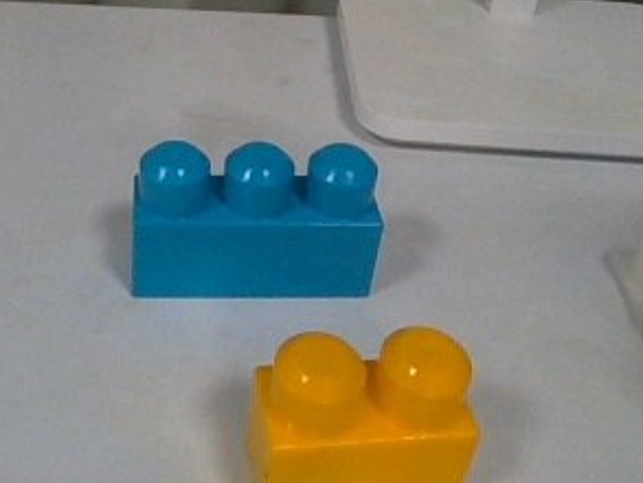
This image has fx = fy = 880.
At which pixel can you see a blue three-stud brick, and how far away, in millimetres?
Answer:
(x=255, y=222), 333 mm
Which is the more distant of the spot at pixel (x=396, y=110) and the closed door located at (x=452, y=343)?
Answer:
This photo doesn't show any closed door.
